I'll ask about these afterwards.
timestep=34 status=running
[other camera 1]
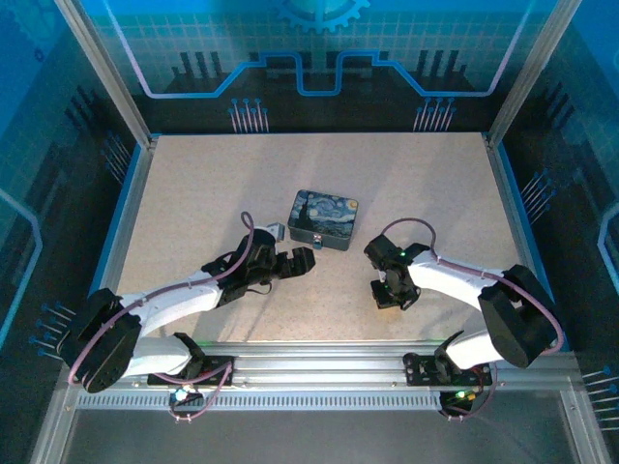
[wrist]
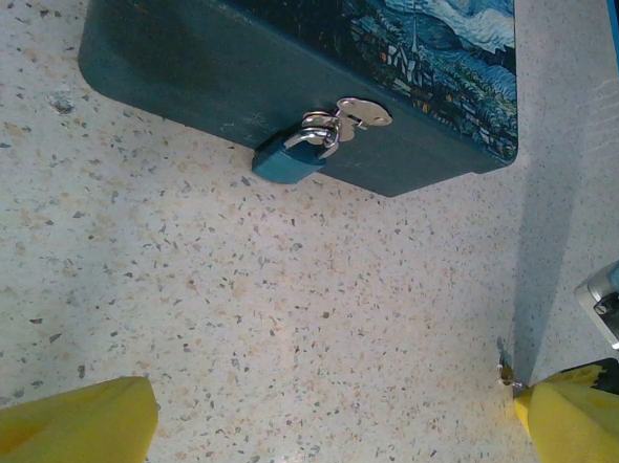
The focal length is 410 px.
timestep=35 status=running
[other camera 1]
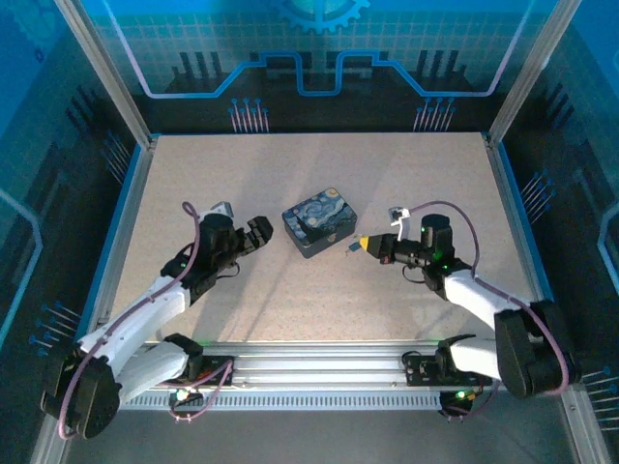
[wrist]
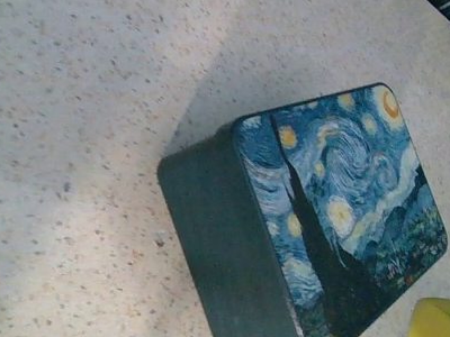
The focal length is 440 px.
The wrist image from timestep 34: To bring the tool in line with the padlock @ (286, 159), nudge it left.
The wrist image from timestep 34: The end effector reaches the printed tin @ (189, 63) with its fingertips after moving 1.9 in left, 2.7 in up and 2.8 in forward.
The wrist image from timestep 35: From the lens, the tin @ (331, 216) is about 9.4 in away.
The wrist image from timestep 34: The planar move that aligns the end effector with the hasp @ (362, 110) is 0.3 in right and 2.0 in up.
